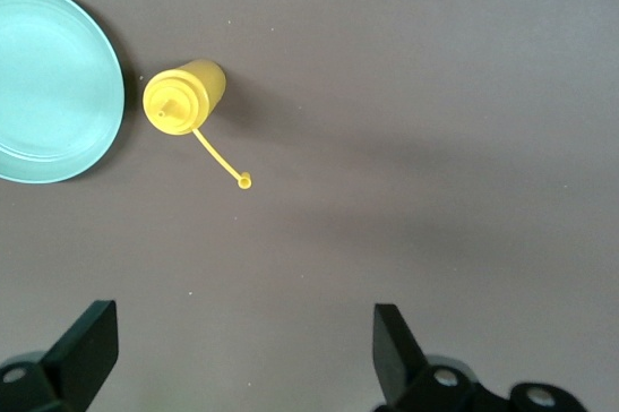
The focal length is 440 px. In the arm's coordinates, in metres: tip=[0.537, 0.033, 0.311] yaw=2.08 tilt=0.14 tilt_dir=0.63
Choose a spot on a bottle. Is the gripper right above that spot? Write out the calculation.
Bottle: pixel (185, 96)
Spot straight below the gripper: (259, 136)
Gap right in the picture ~ -0.048 m
Gap up in the picture ~ 0.061 m
Picture right, in the arm's axes = (cos(yaw), sin(yaw)) = (cos(2.08), sin(2.08)) = (-0.487, 0.873)
Picture up, in the arm's axes = (-sin(yaw), cos(yaw)) = (-0.873, -0.487)
Move = gap right * picture right + gap up * picture up = -0.048 * (-0.487, 0.873) + 0.061 * (-0.873, -0.487) = (-0.030, -0.072) m
Target = tip + move = (0.537, 0.033) + (-0.030, -0.072) = (0.507, -0.039) m
Length of the move = sqrt((-0.030)**2 + (-0.072)**2) = 0.078 m
Lined up (within 0.02 m)? 0.078 >= 0.02, so no
